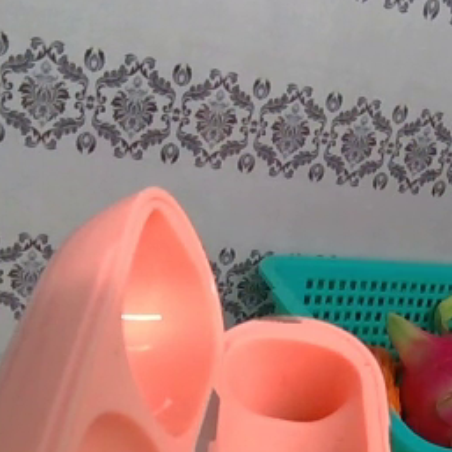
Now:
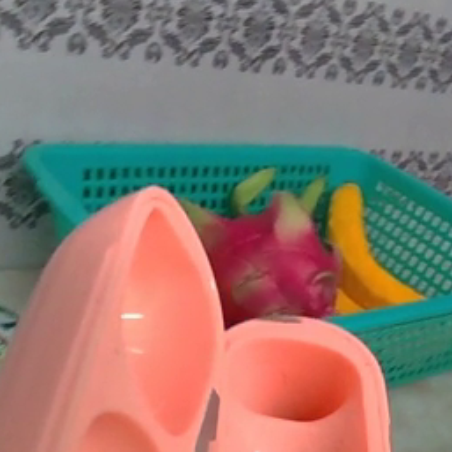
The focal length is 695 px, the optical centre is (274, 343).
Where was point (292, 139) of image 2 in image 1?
out of view
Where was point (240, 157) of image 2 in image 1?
[446, 276]
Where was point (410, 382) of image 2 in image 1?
out of view
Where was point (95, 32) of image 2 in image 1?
[333, 163]
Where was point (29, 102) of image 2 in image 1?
[269, 220]
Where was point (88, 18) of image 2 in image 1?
[329, 152]
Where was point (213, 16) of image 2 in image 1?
[437, 151]
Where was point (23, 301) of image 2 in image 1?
hidden
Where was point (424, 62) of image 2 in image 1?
out of view
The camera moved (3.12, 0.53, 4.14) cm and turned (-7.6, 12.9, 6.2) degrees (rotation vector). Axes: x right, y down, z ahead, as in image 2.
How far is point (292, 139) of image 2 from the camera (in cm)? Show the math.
In image 1: out of view, so can't triangulate
Depth by eye ≈ 63.7 cm
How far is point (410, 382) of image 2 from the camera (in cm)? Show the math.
In image 1: out of view, so can't triangulate
Depth by eye ≈ 54.2 cm
